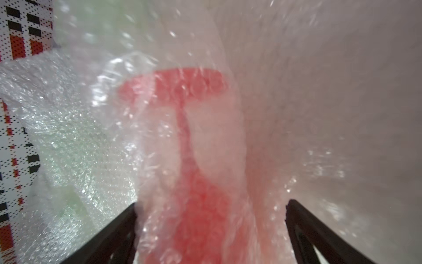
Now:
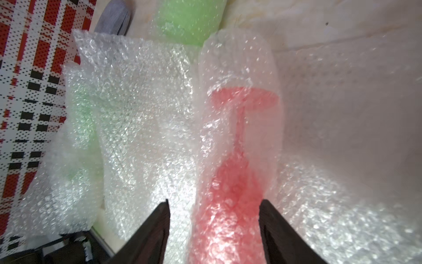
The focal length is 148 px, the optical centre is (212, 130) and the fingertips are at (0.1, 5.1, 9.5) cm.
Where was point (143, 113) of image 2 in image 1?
[96, 138]
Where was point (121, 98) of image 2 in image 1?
[69, 127]
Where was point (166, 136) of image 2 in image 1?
[123, 158]
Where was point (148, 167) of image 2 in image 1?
[115, 196]
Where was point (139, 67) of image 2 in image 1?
[65, 87]
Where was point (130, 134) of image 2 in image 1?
[92, 163]
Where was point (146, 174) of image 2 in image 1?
[117, 204]
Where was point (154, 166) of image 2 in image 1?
[120, 195]
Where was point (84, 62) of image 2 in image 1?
[9, 101]
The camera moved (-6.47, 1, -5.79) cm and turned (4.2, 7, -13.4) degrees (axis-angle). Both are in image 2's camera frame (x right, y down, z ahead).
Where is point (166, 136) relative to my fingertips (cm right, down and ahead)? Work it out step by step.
In image 1: (123, 158)
Lens distortion: small
Corrected for the turn = (123, 158) rotated by (-4.2, -7, 13.4) degrees = (89, 146)
Parallax in x = 89 - 166 = -77 px
Pixels from centre = 89 - 212 = -123 px
Depth = (focal length · move right - pixels from centre · move ahead) / parallax = (148 · (-6.47) - (-123) · (-5.79)) / (-77) = (-957.56 - 712.17) / (-77) = -1669.73 / (-77) = 21.7 cm
Right of the camera = (x - centre x) · depth / focal length = (166 - 212) · 21.7 / 148 = -6.7 cm
Down from the camera = (y - centre y) · depth / focal length = (136 - 130) · 21.7 / 148 = 0.9 cm
Offset = (right, down, depth) - fingertips = (-6.7, 0.9, 21.7) - (0.1, 5.1, 9.5) = (-6.8, -4.2, 12.2) cm
Between the fingers? no
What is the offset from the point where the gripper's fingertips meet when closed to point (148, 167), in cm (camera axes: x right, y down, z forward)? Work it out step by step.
In image 1: (115, 196)
Lens distortion: small
Corrected for the turn = (115, 196) rotated by (-4.2, -7, 13.4) degrees = (67, 187)
Parallax in x = 67 - 148 = -81 px
Pixels from centre = 67 - 212 = -145 px
Depth = (focal length · move right - pixels from centre · move ahead) / parallax = (148 · (-6.47) - (-145) · (-5.79)) / (-81) = (-957.56 - 839.55) / (-81) = -1797.11 / (-81) = 22.2 cm
Right of the camera ≈ -9.6 cm
Down from the camera ≈ 5.2 cm
Offset = (right, down, depth) - fingertips = (-9.6, 5.2, 22.2) - (0.1, 5.1, 9.5) = (-9.7, 0.1, 12.7) cm
Between the fingers? no
